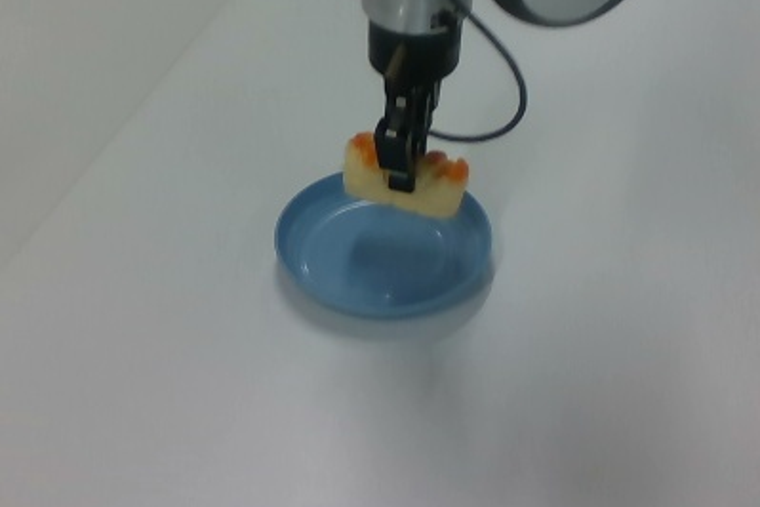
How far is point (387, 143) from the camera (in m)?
0.922
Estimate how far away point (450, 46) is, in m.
0.900
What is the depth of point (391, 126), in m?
0.914
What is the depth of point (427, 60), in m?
0.895
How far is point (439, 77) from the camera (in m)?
0.911
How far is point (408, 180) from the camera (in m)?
0.993
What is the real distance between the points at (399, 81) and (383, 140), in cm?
4.9
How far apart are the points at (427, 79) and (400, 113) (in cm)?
3.5
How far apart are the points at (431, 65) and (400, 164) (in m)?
0.092
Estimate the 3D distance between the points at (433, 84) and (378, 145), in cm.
7.6
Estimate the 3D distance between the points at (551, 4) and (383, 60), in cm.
18.9
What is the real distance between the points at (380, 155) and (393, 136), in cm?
3.6
